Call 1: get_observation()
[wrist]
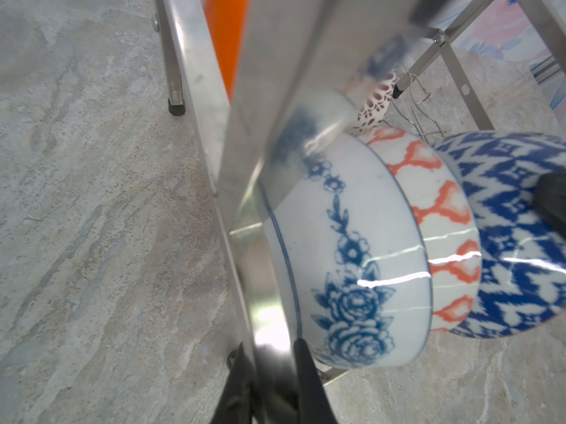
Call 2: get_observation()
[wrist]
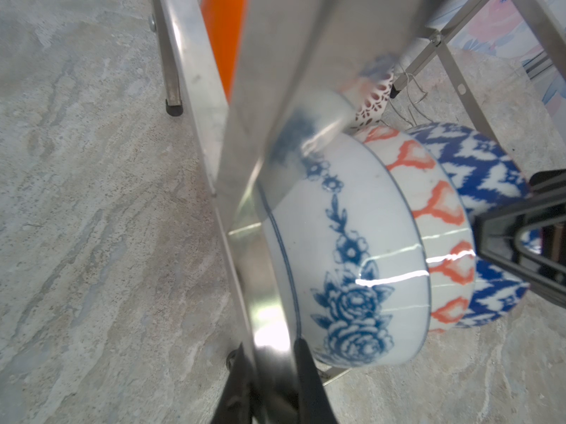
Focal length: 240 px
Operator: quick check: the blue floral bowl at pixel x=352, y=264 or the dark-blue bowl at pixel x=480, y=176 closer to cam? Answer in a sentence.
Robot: Between the blue floral bowl at pixel x=352, y=264 and the dark-blue bowl at pixel x=480, y=176, the lens is nearest to the blue floral bowl.
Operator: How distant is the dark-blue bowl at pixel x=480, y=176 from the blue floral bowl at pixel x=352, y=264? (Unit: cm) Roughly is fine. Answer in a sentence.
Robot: From the blue floral bowl at pixel x=352, y=264 to the dark-blue bowl at pixel x=480, y=176 it is 7 centimeters.
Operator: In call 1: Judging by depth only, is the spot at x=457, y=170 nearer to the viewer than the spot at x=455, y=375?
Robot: Yes.
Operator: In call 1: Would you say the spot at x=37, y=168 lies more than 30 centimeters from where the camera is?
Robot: No.
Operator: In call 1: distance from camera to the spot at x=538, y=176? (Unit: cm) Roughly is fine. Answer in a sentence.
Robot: The distance from the camera to the spot at x=538, y=176 comes out to 11 centimeters.
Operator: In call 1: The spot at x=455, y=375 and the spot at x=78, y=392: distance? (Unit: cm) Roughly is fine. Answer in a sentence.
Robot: Between the spot at x=455, y=375 and the spot at x=78, y=392, the distance is 34 centimeters.
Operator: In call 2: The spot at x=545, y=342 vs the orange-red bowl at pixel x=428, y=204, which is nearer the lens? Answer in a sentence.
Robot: Checking the spot at x=545, y=342 against the orange-red bowl at pixel x=428, y=204, the one with less depth is the orange-red bowl at pixel x=428, y=204.
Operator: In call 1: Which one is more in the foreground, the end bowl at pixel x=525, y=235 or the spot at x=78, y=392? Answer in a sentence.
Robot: Comparing how far the end bowl at pixel x=525, y=235 and the spot at x=78, y=392 are from the camera, the nearer is the end bowl at pixel x=525, y=235.
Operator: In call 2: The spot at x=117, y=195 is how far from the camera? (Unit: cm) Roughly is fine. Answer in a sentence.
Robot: The estimated depth of the spot at x=117, y=195 from the camera is 19 centimeters.
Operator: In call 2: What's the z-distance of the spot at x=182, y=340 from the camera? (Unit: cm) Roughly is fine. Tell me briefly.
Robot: The depth of the spot at x=182, y=340 is 18 centimeters.
